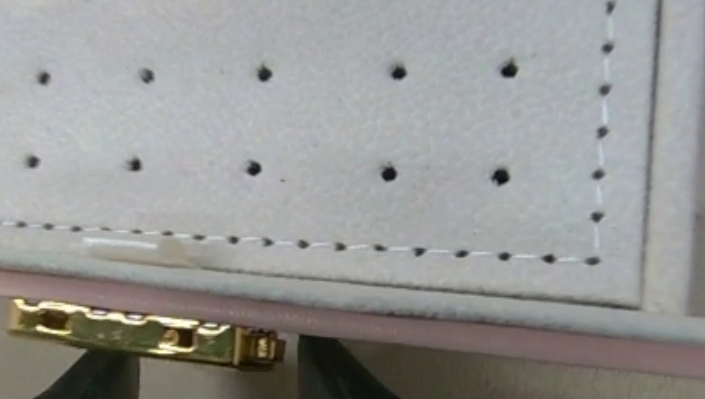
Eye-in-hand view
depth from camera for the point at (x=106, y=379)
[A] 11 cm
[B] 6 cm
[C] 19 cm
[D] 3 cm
A
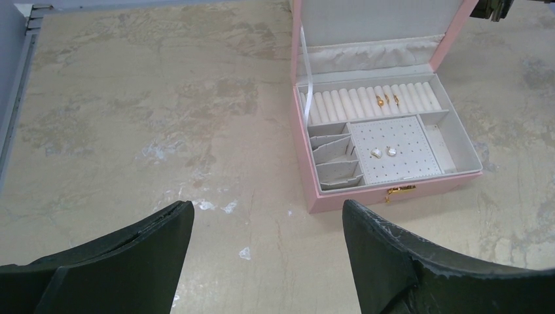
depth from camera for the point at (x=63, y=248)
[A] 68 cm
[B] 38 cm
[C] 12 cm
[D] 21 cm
B
